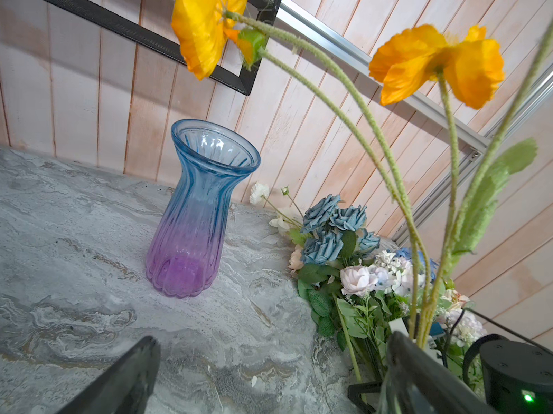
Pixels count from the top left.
Q1. In three-dimensional space, how far apart are the spot at 173,119 and the spot at 399,23? [inches] Reply in plain English.
A1. That's roughly 19.9 in.

Q2. In three-dimensional space, how far apart are the spot at 171,218 and the spot at 343,343? [inches] Reply in plain English.
A2. That's roughly 13.6 in.

Q3. In three-dimensional space, how far apart are the spot at 140,99 and the spot at 315,198? [inches] Reply in plain English.
A3. That's roughly 19.2 in.

Q4. Tell which is farther away: the spot at 315,198 or the spot at 140,99. Reply in plain English.
A4. The spot at 315,198 lies farther out.

Q5. What's farther from the viewpoint: the spot at 343,343 or the spot at 399,23? Reply in plain English.
A5. Probably the spot at 399,23.

Q6. Depth reading at the spot at 171,218? [inches] Reply in plain English.
A6. About 11.0 in from the camera.

